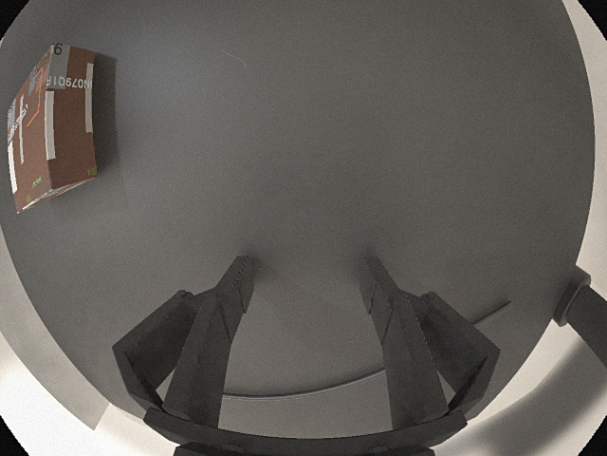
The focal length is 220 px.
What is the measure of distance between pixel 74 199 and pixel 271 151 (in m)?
0.183

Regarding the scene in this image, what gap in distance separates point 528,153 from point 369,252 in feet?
0.470

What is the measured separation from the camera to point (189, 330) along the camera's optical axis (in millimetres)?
82

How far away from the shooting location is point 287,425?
8.60 inches

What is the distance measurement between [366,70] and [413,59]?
30 mm

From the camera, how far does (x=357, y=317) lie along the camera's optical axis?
139mm

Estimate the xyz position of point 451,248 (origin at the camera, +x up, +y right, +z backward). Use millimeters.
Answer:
(-13, 95, -120)

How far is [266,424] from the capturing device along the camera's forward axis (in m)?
0.221

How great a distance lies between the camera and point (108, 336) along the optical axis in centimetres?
17.8

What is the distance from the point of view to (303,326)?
0.143m

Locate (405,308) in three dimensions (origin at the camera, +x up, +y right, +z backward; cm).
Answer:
(-3.1, 3.9, -7.5)

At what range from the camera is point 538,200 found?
103mm

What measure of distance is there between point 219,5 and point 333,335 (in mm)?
227

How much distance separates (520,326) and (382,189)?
0.837ft

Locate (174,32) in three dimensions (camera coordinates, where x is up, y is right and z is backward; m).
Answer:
(0.115, -0.076, -0.079)

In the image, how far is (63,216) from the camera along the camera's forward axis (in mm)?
123

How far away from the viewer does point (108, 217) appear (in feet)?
0.396
